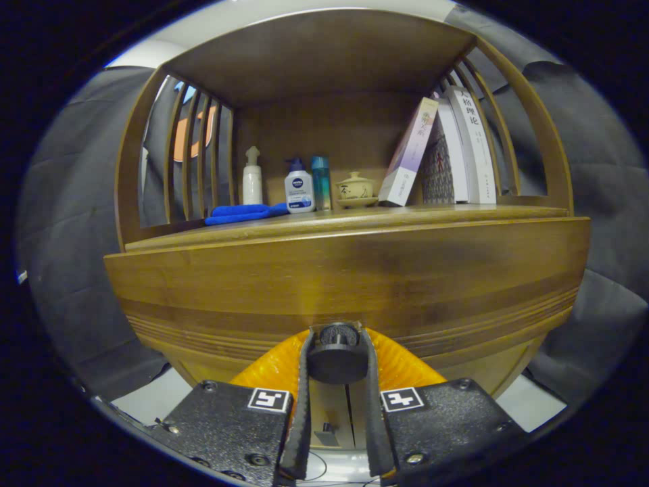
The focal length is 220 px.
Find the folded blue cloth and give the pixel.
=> (243, 214)
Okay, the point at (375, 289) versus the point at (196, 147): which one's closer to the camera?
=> The point at (375, 289)
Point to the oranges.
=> Not in frame
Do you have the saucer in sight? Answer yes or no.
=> Yes
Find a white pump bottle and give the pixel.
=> (252, 179)
